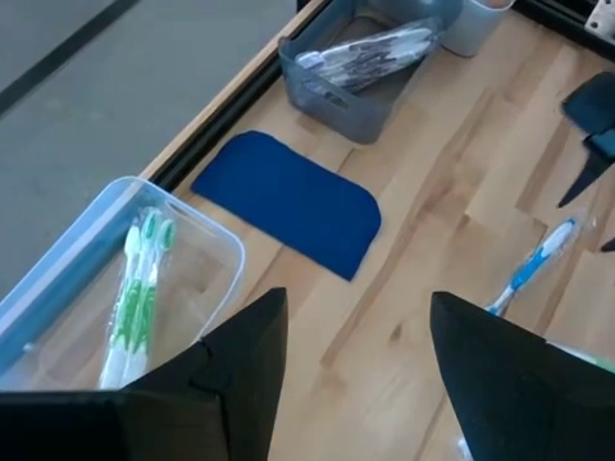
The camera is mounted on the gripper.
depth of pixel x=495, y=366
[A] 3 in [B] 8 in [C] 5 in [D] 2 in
[A]
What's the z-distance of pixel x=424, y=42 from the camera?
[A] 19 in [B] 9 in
[A]
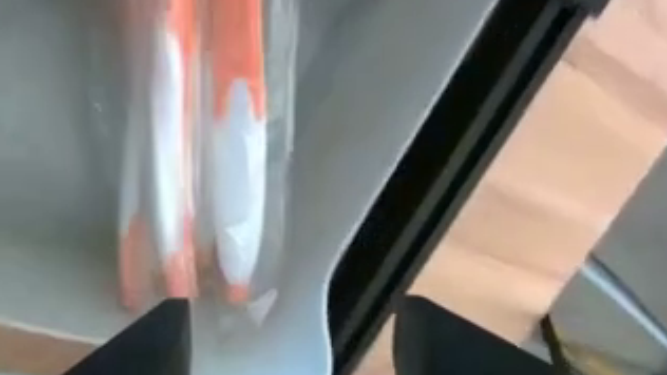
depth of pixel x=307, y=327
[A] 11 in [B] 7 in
[B]
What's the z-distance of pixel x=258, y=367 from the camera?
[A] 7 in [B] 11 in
[A]
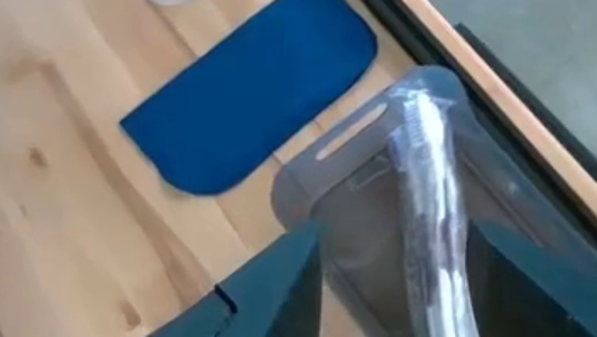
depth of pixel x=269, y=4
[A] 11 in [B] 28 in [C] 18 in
[C]
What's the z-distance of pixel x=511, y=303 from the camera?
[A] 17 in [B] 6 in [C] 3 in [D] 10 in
[C]
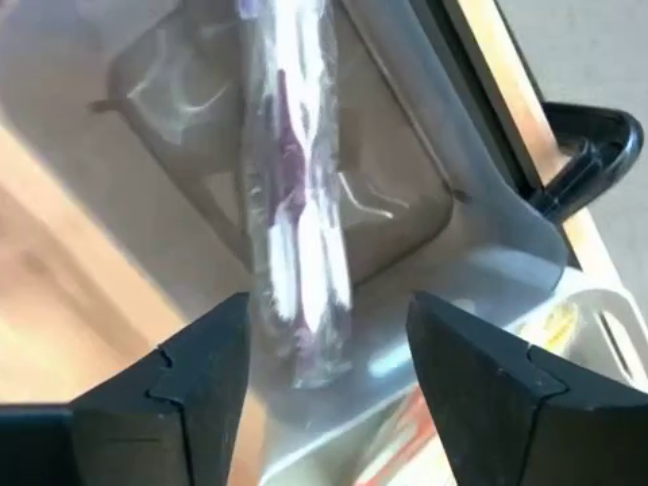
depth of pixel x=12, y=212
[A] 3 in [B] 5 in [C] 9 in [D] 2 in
[C]
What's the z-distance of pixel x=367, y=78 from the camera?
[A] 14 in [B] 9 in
[B]
